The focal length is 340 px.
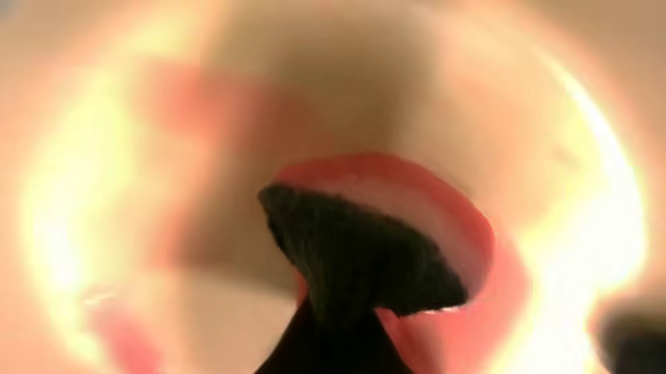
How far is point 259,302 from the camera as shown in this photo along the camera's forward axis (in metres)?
0.101

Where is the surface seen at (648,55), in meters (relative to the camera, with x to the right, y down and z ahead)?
(0.071, -0.030, 0.076)

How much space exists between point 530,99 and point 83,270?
0.431 ft

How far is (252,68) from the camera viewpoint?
0.264 feet

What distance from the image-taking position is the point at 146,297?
0.103 metres

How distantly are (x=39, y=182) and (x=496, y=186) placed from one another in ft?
0.401

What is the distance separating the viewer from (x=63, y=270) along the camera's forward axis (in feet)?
0.329

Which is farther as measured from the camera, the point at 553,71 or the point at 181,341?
the point at 181,341

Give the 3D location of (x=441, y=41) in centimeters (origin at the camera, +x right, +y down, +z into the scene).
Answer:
(2.4, -3.3, 7.6)

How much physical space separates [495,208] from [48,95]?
11.8 centimetres

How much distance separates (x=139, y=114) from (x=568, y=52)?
0.103 meters

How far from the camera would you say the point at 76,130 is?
0.087m

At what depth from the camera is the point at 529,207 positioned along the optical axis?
8.7 cm

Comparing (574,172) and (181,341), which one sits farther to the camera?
(181,341)

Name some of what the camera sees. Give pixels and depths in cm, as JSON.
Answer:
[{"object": "plate", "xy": [136, 208], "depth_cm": 9.3}, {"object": "sponge", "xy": [363, 244], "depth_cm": 8.8}]

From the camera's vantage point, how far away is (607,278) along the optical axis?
3.67 inches

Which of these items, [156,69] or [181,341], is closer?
[156,69]

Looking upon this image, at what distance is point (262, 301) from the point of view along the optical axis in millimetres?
101
